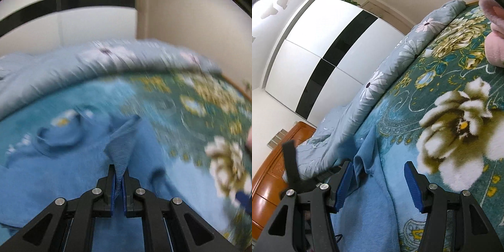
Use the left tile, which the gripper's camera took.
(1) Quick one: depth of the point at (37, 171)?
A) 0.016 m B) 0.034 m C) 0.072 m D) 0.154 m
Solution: D
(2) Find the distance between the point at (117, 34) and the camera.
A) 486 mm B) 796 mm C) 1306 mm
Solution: C
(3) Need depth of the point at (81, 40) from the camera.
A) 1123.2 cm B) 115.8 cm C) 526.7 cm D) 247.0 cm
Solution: B
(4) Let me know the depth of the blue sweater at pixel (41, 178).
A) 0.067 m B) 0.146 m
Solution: B
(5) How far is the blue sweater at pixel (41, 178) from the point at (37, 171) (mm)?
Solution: 18 mm
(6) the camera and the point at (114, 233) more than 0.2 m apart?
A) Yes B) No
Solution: B
